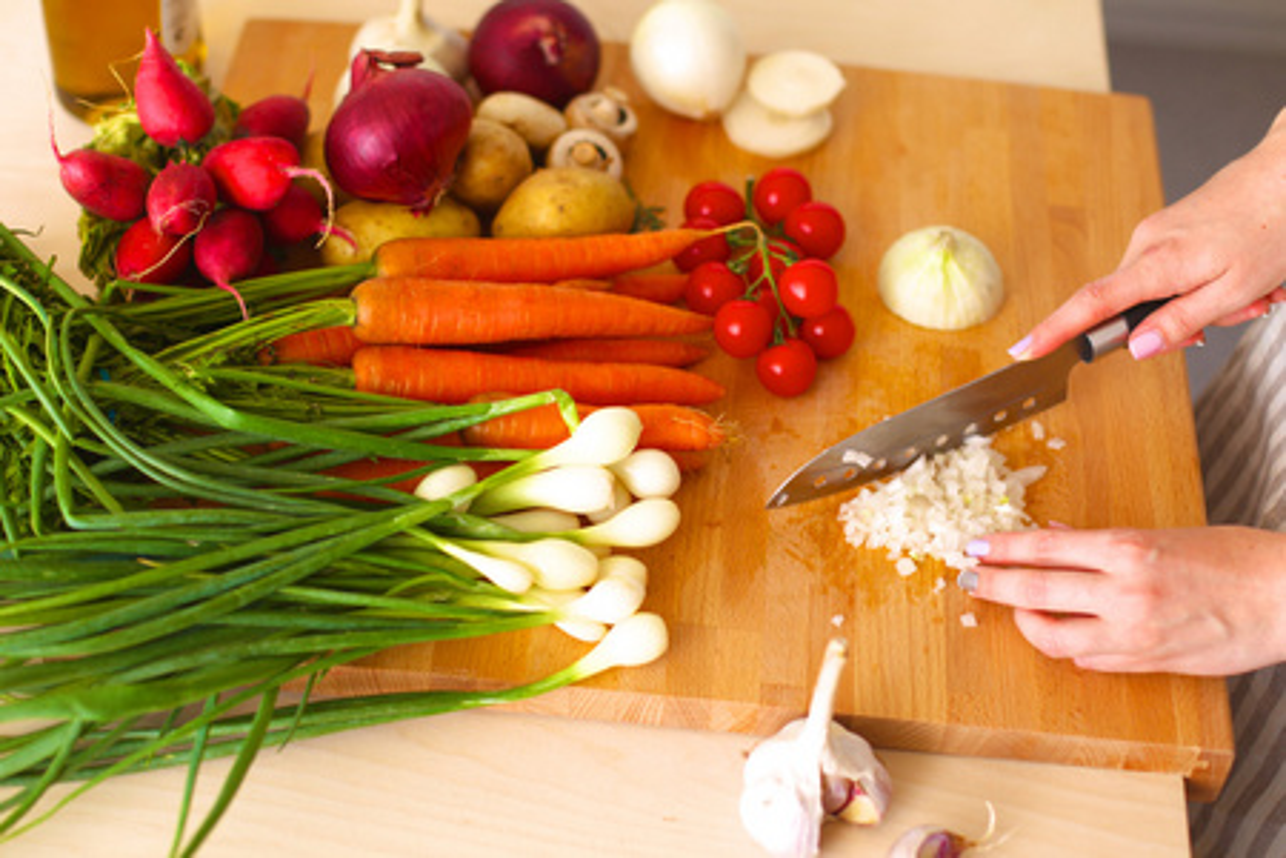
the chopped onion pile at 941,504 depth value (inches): 35.0
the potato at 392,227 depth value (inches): 37.9
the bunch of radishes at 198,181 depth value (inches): 34.9
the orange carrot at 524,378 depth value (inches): 36.3
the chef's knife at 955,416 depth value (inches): 35.2
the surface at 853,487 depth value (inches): 35.6
